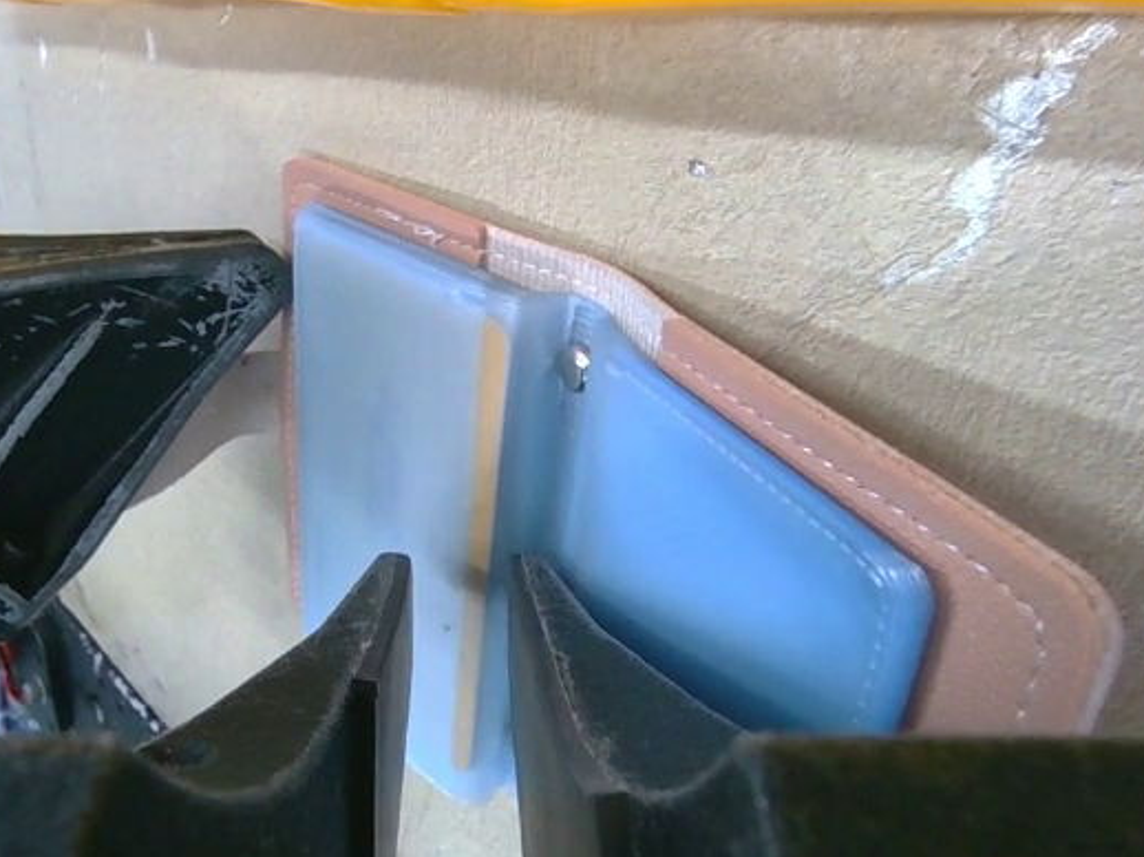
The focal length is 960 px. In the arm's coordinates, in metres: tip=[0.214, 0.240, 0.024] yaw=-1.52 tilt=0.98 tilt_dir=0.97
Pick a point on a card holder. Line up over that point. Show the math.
Card holder: at (500, 434)
Going straight down, the gripper lands at: (484, 561)
Offset right in the picture: about 0.003 m
Offset up in the picture: about 0.023 m
Picture right, in the arm's axes = (cos(yaw), sin(yaw)) = (cos(-1.52), sin(-1.52)) = (0.051, -0.999)
Picture up, in the arm's axes = (-sin(yaw), cos(yaw)) = (0.999, 0.051)
Move = offset right * picture right + offset up * picture up = 0.003 * (0.051, -0.999) + 0.023 * (0.999, 0.051) = (0.023, -0.002) m
New position = tip + move = (0.214, 0.240) + (0.023, -0.002) = (0.237, 0.238) m
Distance to move = sqrt(0.023^2 + (-0.002)^2) = 0.023 m
Already lined up (within 0.02 m)? 0.023 >= 0.02, so no
